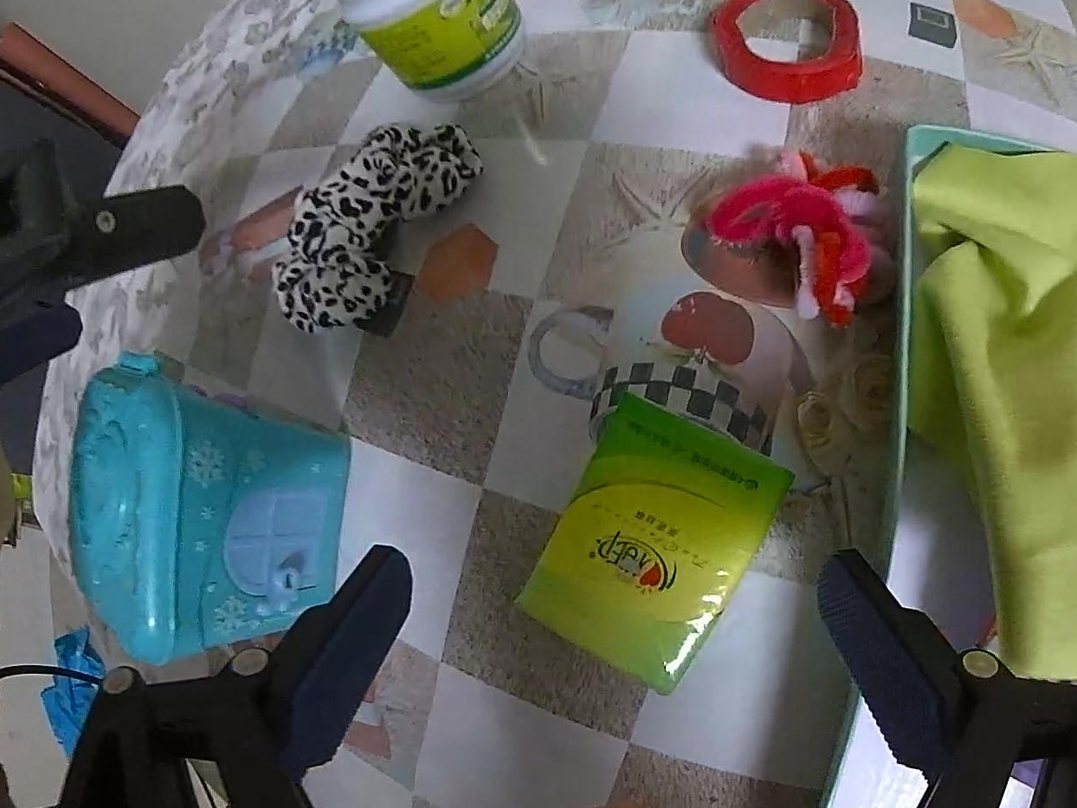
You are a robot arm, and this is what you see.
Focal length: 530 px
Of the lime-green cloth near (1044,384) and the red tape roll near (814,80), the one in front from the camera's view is the lime-green cloth.
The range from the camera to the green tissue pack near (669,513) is 12.1 centimeters.
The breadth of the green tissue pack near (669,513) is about 4.4 centimeters.
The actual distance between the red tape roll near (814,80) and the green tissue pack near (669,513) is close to 14.3 centimeters.
